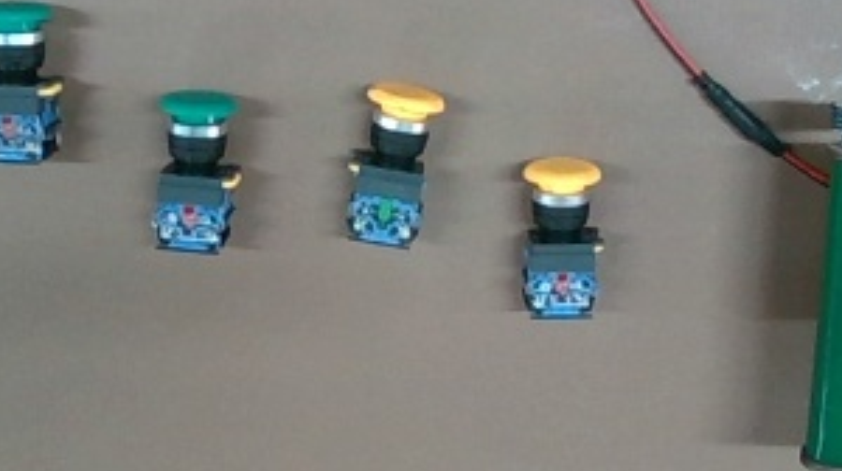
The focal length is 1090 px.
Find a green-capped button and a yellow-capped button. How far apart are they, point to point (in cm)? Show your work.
Green-capped button: at (7, 15), depth ~ 52.5 cm
Yellow-capped button: at (554, 175), depth ~ 53.8 cm
Gap across the image ~ 27.7 cm
Depth gap = 53.8 - 52.5 = 1.3 cm
Total distance = sqrt(gap across the image**2 + depth gap**2) = sqrt(27.7**2 + 1.3**2) = 27.7 cm
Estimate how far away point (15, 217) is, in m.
0.571
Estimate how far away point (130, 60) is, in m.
0.558
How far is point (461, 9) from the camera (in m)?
0.554
